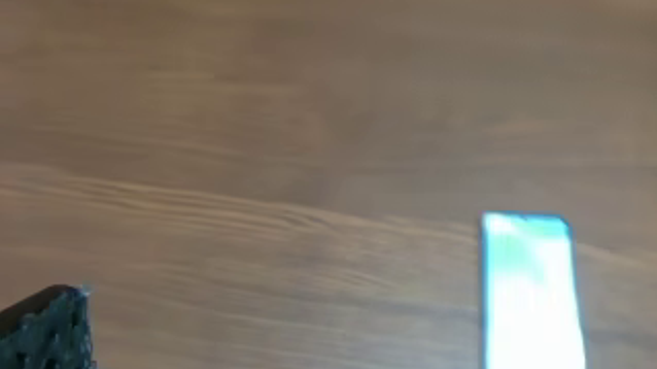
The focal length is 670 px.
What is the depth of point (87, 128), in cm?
59.2
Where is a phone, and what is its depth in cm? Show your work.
Location: (532, 314)
Endpoints: (485, 316), (578, 314)
Apparent size = √((578 - 485)² + (316 - 314)²) = 93 px
Actual size ≈ 7.6 cm
Depth = focal length · actual size / apparent size = 670 · 7.6 / 93 = 54.8 cm
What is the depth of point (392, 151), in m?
0.616
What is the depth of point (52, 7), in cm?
66.4
